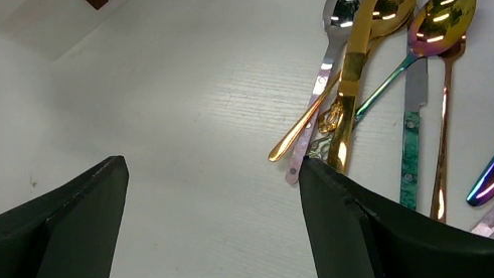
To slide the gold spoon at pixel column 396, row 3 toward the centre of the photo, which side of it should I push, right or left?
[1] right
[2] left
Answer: [1]
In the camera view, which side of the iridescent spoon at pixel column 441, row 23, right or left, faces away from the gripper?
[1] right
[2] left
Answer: [1]
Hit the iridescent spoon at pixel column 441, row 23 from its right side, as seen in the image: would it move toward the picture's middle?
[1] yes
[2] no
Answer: [1]
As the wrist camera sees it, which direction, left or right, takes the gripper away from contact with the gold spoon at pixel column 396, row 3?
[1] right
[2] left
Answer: [2]
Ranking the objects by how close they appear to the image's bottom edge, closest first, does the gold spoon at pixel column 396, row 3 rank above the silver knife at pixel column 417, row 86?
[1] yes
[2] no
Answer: [2]
